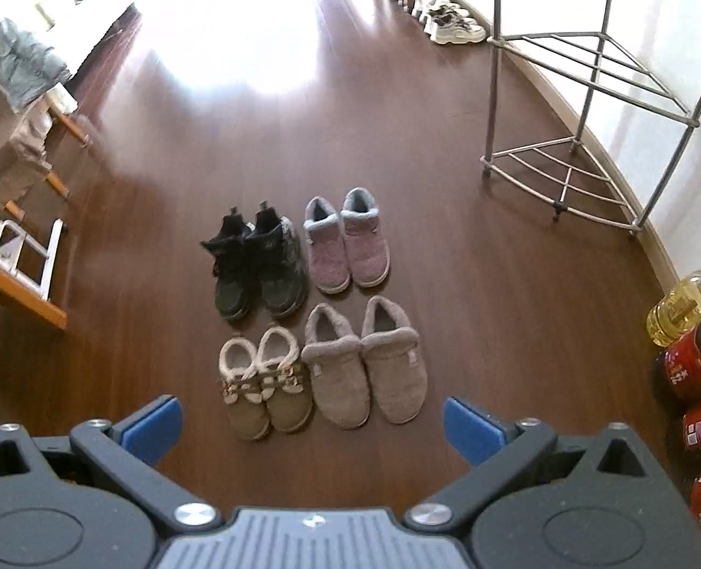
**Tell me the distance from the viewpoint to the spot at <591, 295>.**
91 cm

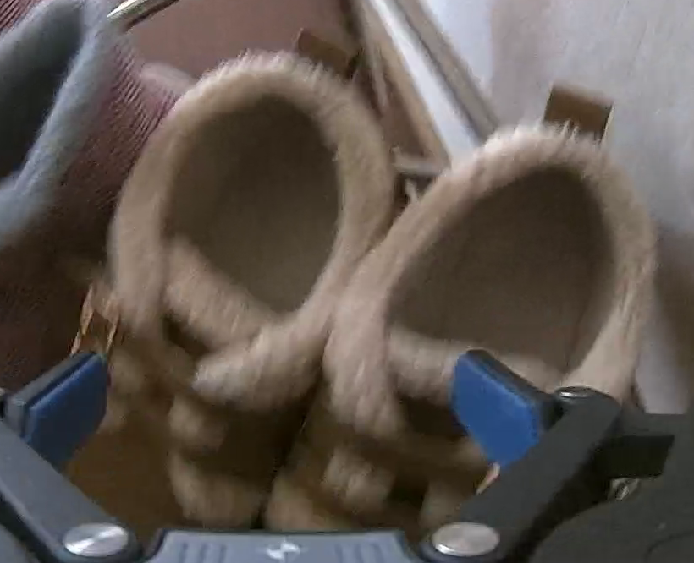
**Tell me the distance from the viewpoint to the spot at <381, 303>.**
16 cm

